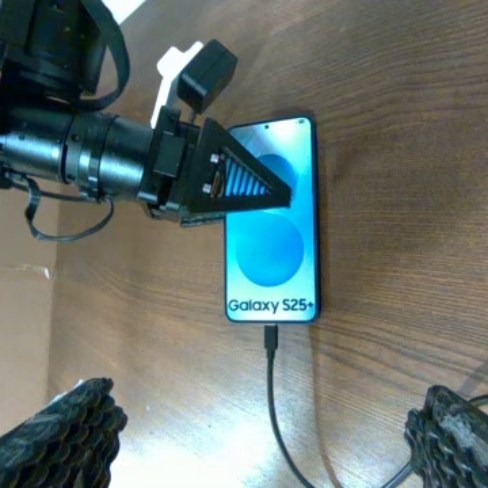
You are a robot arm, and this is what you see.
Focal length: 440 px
how far ahead of the gripper tips is the phone seen at (271, 236) along its axis
Roughly is fine.
about 9 in

